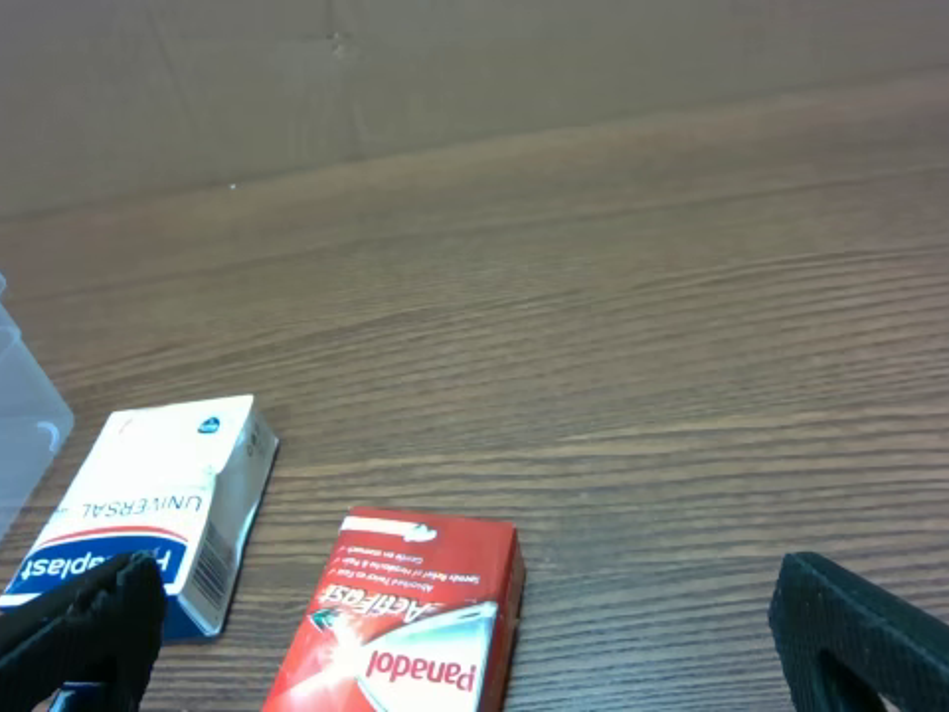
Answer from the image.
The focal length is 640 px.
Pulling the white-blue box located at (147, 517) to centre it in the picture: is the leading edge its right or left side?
Right.
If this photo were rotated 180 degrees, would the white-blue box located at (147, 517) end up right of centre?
Yes.
